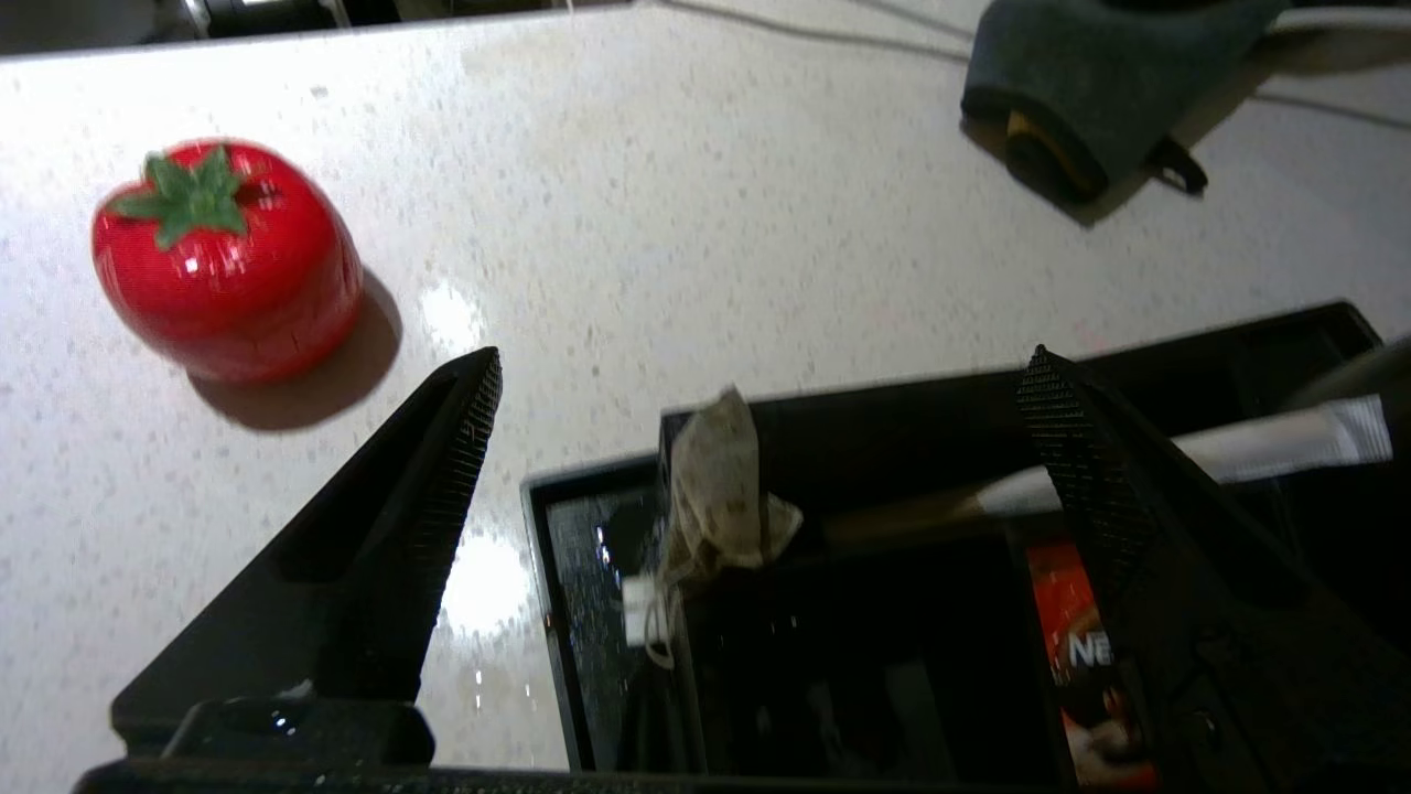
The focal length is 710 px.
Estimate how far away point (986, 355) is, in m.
0.300
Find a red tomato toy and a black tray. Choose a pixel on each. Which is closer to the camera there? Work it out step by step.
Red tomato toy: at (227, 266), depth ≈ 21.5 cm
Black tray: at (879, 444), depth ≈ 18.7 cm
Comparison: 18.7 < 21.5
Closer to the camera: black tray
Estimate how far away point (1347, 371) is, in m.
0.195
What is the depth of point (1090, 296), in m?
0.319
